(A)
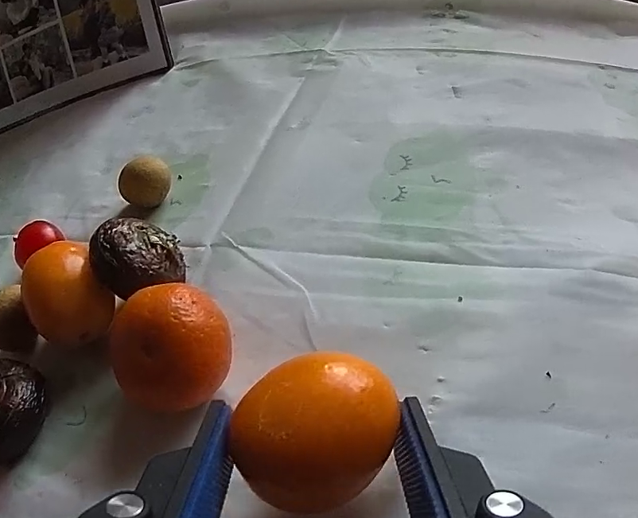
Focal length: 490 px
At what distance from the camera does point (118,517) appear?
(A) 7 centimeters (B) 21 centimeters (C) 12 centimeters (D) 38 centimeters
A
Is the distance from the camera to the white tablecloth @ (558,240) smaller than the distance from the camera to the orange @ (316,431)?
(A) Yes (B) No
B
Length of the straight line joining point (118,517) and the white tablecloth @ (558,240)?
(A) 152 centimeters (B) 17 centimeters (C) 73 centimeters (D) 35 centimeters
B
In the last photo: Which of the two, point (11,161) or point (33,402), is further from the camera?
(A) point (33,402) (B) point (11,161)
B
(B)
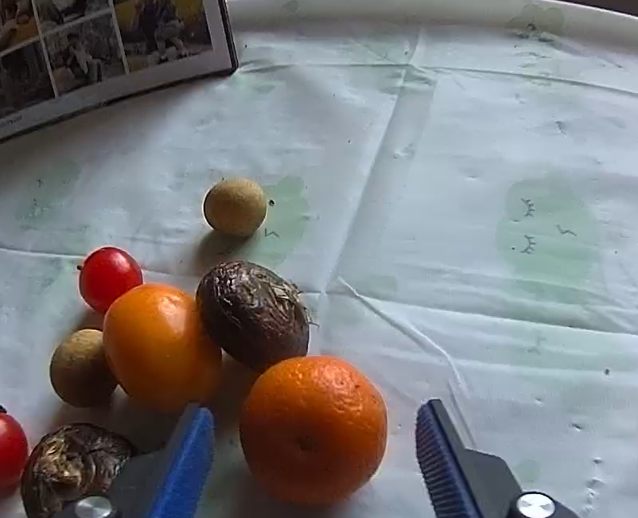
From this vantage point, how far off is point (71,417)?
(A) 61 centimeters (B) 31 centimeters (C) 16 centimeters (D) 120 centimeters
C
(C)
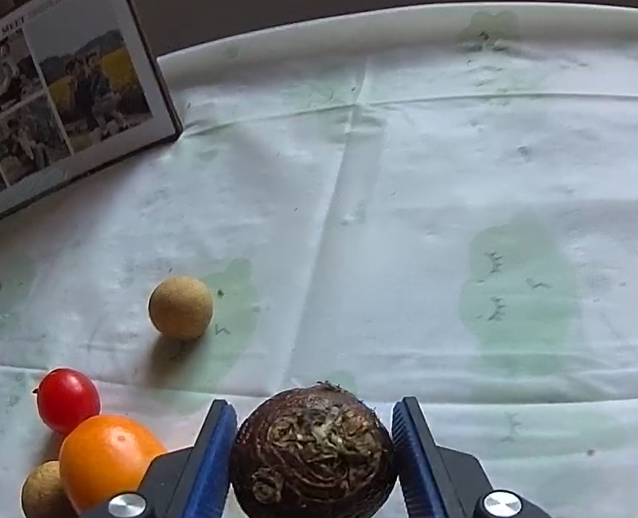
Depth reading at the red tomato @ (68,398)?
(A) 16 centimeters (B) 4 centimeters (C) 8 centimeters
A
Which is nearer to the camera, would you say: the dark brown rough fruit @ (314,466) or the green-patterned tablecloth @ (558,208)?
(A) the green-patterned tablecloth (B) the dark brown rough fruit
B
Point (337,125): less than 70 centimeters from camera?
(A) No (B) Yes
B
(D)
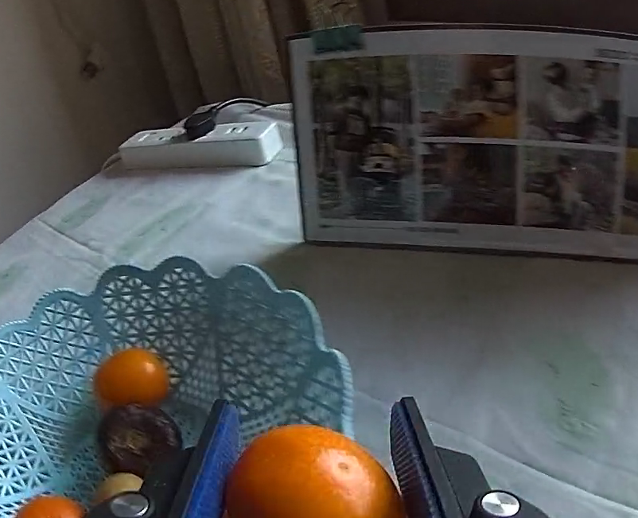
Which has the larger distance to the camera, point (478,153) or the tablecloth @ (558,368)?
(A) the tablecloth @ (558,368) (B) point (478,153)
B
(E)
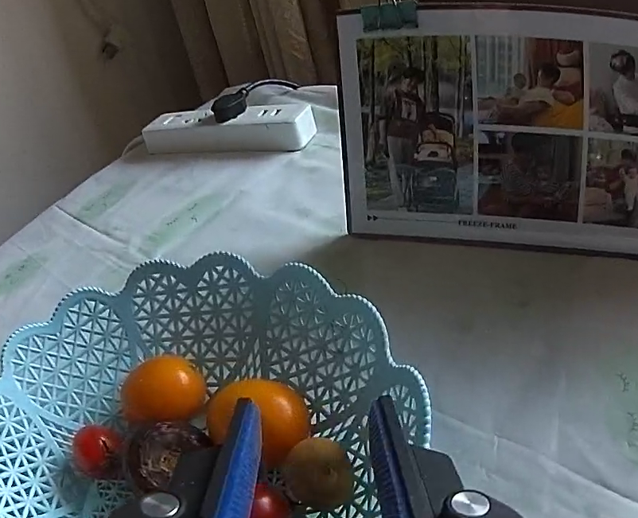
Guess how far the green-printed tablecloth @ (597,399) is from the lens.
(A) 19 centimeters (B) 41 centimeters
A
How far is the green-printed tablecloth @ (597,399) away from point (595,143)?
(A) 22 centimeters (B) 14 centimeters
B
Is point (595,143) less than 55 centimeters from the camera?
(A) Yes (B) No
A
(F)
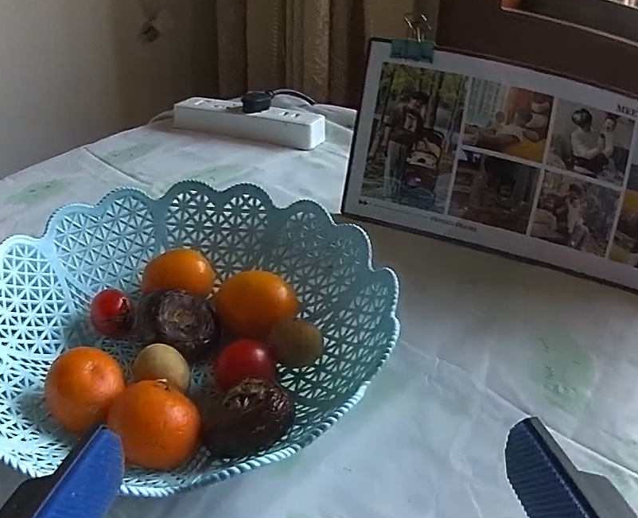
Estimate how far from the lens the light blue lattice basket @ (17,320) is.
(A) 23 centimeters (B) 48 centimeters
A
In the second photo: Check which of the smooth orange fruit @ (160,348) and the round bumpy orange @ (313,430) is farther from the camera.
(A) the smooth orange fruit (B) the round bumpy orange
A
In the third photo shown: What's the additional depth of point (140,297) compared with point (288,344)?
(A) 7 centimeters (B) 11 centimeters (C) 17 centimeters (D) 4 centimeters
D
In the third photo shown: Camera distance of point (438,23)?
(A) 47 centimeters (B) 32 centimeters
B
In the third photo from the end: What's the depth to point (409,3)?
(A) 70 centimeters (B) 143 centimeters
A
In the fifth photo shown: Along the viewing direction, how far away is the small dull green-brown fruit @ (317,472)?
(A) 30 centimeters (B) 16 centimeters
B
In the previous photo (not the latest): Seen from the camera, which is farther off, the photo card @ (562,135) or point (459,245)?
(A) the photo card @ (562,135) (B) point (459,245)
B
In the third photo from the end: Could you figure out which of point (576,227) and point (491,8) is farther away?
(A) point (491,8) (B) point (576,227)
A
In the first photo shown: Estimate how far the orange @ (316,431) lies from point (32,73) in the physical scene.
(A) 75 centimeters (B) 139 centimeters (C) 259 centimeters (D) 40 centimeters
D
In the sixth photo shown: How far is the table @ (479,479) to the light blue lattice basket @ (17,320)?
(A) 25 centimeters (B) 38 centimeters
A
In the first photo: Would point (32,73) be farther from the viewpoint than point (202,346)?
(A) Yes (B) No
A
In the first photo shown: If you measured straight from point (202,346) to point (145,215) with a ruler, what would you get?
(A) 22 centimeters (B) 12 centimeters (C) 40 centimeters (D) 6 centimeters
B
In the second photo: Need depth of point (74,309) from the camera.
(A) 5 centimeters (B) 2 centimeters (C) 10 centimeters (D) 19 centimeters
D
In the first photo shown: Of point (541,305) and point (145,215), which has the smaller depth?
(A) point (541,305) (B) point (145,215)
A
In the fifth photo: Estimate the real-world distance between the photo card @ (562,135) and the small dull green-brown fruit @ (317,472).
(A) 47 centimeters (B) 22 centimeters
B
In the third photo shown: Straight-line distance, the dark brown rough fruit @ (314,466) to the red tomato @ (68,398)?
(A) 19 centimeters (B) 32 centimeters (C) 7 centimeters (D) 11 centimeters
D
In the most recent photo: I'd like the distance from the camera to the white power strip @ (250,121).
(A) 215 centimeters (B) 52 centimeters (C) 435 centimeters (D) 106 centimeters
B
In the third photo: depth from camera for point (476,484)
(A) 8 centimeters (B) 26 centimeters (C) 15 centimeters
A
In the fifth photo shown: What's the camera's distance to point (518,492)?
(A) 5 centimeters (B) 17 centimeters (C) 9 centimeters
B
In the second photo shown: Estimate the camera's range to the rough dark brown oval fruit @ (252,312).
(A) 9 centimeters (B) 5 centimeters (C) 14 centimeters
C
